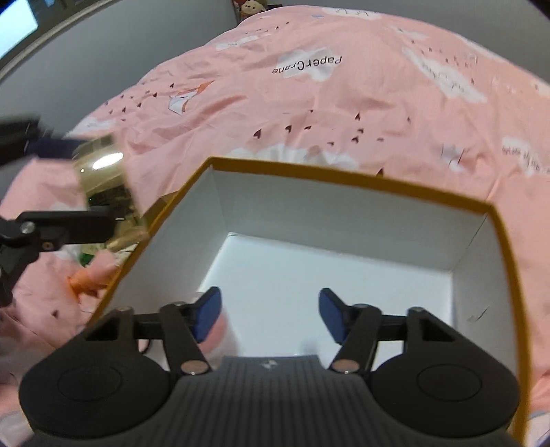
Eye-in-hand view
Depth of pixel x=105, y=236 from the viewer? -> The z-distance from the camera to pixel x=105, y=236 is 9.9 centimetres.
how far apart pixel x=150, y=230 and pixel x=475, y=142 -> Pixel x=150, y=230 and pixel x=475, y=142 sit about 50.4 centimetres from each other.
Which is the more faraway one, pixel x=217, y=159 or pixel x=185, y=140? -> When pixel x=217, y=159 and pixel x=185, y=140 are compared by camera distance, the farther is pixel x=185, y=140.
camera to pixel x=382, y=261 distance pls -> The distance between the lens and pixel x=382, y=261 is 28.3 centimetres.
